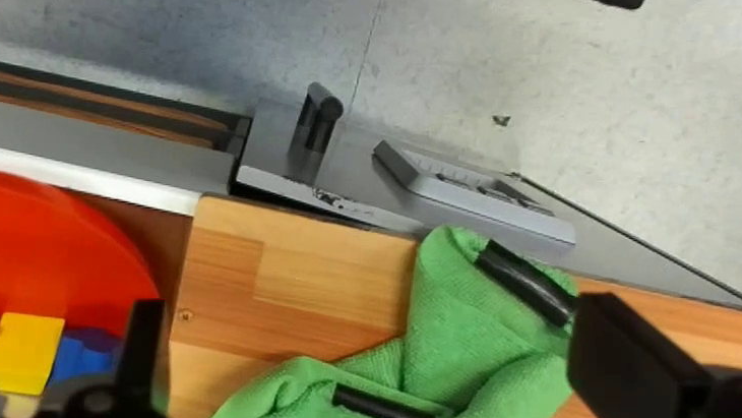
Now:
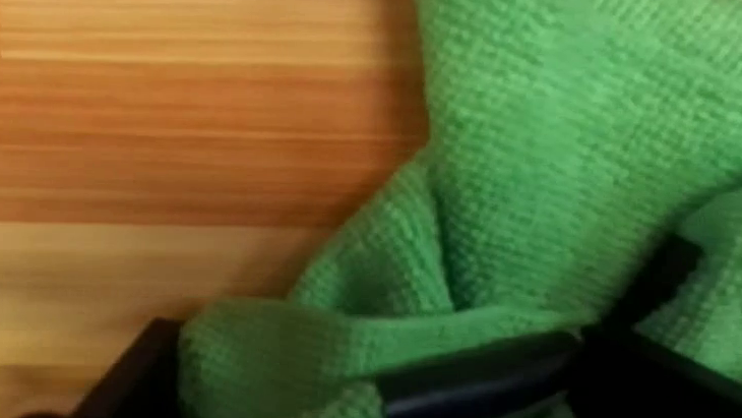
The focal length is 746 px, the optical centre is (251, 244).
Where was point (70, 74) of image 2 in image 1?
[277, 309]
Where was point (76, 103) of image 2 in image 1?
[276, 319]
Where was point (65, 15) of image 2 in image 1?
[280, 289]
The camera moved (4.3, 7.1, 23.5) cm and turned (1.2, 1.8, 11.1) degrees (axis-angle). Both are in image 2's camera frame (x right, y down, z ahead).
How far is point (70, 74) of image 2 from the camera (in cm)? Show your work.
Match in image 1: (277, 309)
Lens distortion: small
With the camera's turn undone = (277, 309) rotated by (-1.2, -1.8, -11.1) degrees = (267, 321)
Shift in y = 321 - 74 = 247 px
Pixels from centre = 321 - 244 = 77 px
Depth = (focal length × move down - pixels from centre × move ahead) / shift = (746 × 7.1 - 77 × 23.5) / 247 = (5296.6 - 1809.5) / 247 = 3487.1 / 247 = 14.1 cm
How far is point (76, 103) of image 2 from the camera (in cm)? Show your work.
Match in image 1: (276, 319)
Lens distortion: small
With the camera's turn undone = (276, 319) rotated by (-1.2, -1.8, -11.1) degrees = (268, 331)
Shift in y = 331 - 103 = 228 px
Pixels from centre = 331 - 244 = 87 px
Depth = (focal length × move down - pixels from centre × move ahead) / shift = (746 × 7.1 - 87 × 23.5) / 228 = (5296.6 - 2044.5) / 228 = 3252.1 / 228 = 14.3 cm
